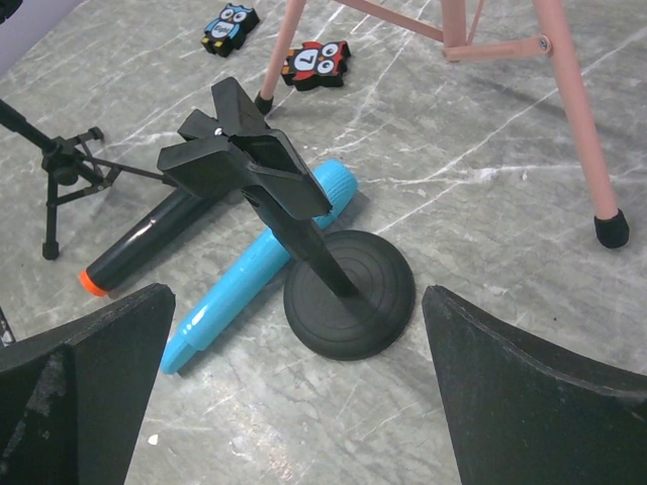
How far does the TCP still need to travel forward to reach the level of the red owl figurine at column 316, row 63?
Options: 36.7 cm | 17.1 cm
36.7 cm
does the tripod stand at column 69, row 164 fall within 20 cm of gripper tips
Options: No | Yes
No
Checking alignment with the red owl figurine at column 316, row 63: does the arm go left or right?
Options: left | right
right
